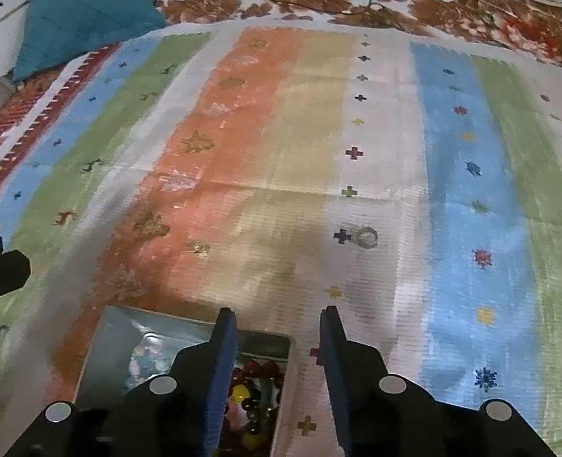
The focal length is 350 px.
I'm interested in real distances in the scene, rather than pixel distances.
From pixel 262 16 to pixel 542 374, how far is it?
76.5 centimetres

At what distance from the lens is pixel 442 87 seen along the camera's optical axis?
46.3cm

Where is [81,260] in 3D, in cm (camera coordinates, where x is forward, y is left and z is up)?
(33.1, 21.1, -3.3)

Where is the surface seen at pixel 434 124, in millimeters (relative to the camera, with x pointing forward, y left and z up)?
(413, -199, 136)

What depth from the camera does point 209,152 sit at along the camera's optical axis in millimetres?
414

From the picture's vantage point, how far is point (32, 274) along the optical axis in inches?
12.85

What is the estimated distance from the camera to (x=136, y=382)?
251mm

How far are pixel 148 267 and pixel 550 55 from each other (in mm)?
860

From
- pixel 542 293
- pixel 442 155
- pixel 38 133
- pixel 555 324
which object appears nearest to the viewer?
pixel 555 324

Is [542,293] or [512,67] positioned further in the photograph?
[512,67]

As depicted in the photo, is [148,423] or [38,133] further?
[38,133]

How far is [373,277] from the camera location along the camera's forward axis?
0.984ft

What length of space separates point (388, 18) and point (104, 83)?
22.95 inches

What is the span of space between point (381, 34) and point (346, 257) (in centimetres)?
48.7

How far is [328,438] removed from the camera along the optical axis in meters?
0.220

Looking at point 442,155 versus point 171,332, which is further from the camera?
point 442,155

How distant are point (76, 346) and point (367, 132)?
39.4cm

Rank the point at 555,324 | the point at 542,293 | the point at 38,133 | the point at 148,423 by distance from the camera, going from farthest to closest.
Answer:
the point at 38,133 → the point at 542,293 → the point at 555,324 → the point at 148,423

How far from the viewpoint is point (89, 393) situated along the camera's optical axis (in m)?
0.202

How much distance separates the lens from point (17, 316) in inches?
11.47

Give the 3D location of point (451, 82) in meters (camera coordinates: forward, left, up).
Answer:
(0.473, -0.265, 0.230)

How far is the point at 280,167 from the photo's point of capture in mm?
390

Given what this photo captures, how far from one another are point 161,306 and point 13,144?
19.33 inches
